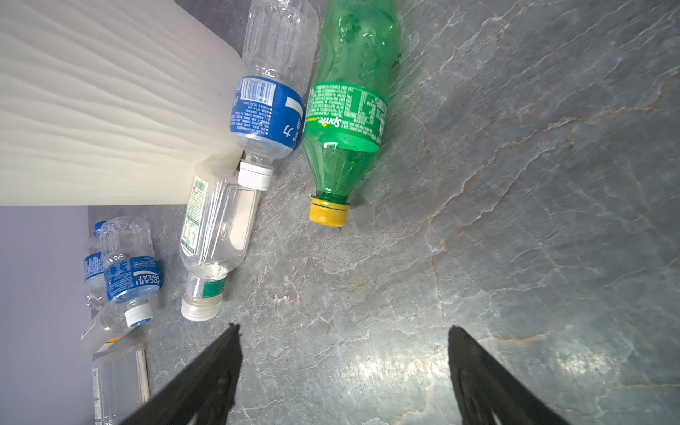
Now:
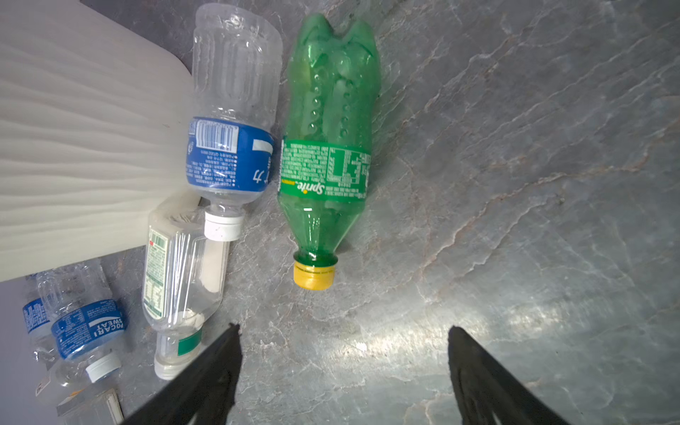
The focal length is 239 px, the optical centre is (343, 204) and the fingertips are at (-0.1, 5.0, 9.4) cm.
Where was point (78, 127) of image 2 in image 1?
[154, 77]
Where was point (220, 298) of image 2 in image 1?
[244, 254]
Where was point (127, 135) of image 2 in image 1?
[189, 93]
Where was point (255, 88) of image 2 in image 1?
[293, 53]
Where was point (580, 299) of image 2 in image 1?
[592, 243]
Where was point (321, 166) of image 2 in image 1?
[340, 103]
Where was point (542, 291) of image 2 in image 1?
[552, 236]
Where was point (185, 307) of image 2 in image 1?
[214, 250]
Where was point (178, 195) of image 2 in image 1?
[221, 156]
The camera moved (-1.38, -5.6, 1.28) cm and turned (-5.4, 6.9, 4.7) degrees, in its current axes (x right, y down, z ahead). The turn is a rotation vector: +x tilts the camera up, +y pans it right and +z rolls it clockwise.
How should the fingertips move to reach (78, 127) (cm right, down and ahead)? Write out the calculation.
Match in image 1: (154, 77)
Lens distortion: small, but non-square pixels can throw off triangulation
Depth by eye ≈ 16.2 cm
Right of the camera ≈ -18.1 cm
Down from the camera ≈ -4.9 cm
Offset = (right, down, depth) − fingertips = (-18.1, -4.9, 16.2) − (-0.1, 5.0, 9.4) = (-18.0, -9.9, 6.8) cm
If I closed now, would that point be between the fingertips? no
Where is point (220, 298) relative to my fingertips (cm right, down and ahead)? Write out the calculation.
Match in image 1: (244, 254)
Lens distortion: small
With the camera's turn undone = (244, 254) rotated by (5.4, -6.9, -4.7) degrees = (214, 243)
Disparity in y = 243 − 298 = -55 px
Pixels from centre = 243 − 204 = 39 px
Depth = (focal length × move down − pixels from centre × move ahead) ÷ disparity = (239 × (-5.6) − 39 × 1.28) ÷ (-55) = (-1338.4 − 49.92) ÷ (-55) = -1388.32 ÷ (-55) = 25.2 cm
Right of the camera ≈ -13.0 cm
Down from the camera ≈ 9.3 cm
Offset = (right, down, depth) − fingertips = (-13.0, 9.3, 25.2) − (-0.1, 5.0, 9.4) = (-12.9, 4.3, 15.8) cm
If I closed now, would that point be between the fingertips? no
